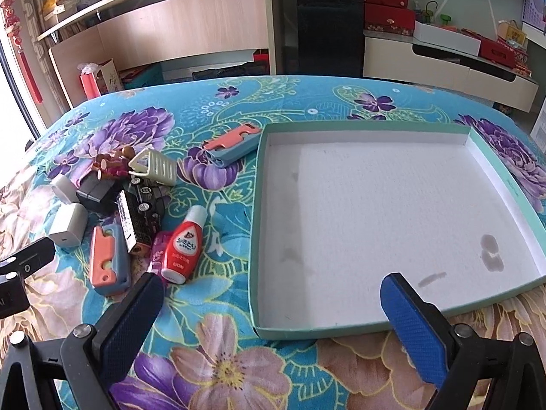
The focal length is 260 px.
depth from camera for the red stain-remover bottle approx. 20.0 cm
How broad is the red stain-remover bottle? approx. 2.7 cm
